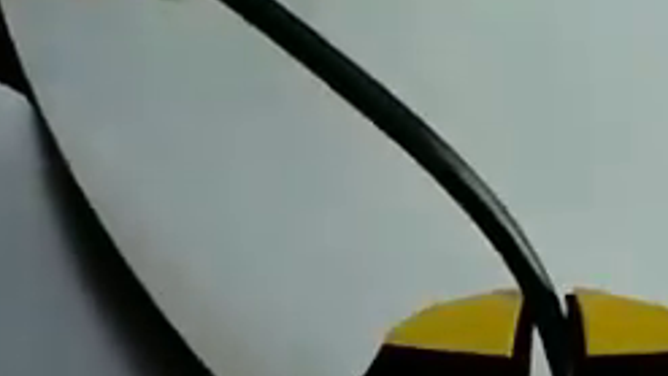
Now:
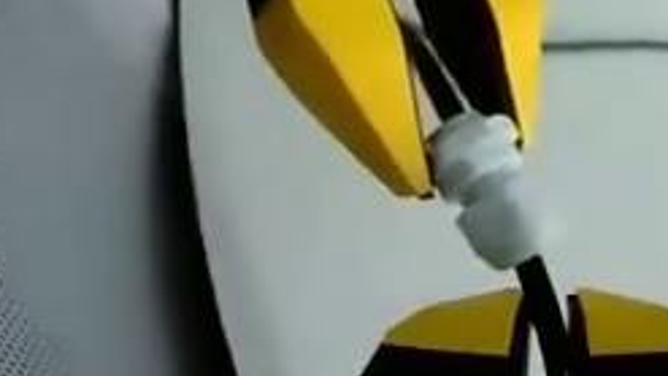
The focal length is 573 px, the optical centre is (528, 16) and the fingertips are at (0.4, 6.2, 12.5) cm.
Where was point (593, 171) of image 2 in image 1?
[434, 13]
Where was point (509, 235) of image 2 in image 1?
out of view
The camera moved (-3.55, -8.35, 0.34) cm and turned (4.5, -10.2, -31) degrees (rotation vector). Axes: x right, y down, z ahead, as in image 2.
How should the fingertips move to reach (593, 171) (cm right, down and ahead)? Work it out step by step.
Same point in image 1: (434, 13)
Lens distortion: small
Without the rotation = (434, 13) rotated by (-4.5, 10.2, 31) degrees = (535, 35)
Disparity in y = 35 - 171 = -136 px
Pixels from centre = 35 - 16 = 19 px
Depth = (focal length × move down - pixels from centre × move ahead) / disparity = (573 × (-8.35) - 19 × 0.34) / (-136) = (-4784.55 - 6.46) / (-136) = -4791.01 / (-136) = 35.2 cm
Right of the camera ≈ 4.1 cm
Down from the camera ≈ 9.8 cm
Offset = (right, down, depth) - fingertips = (4.1, 9.8, 35.2) - (0.4, 6.2, 12.5) = (3.7, 3.6, 22.7) cm
Would closing now pinch that exact spot? no
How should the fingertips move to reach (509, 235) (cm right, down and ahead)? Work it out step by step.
Same point in image 1: out of view, so can't triangulate
Estimated depth ≈ 10.9 cm
Right of the camera ≈ -0.4 cm
Down from the camera ≈ 4.4 cm
Offset = (right, down, depth) - fingertips = (-0.4, 4.4, 10.9) - (0.4, 6.2, 12.5) = (-0.8, -1.8, -1.6) cm
Would closing now pinch that exact spot? maybe
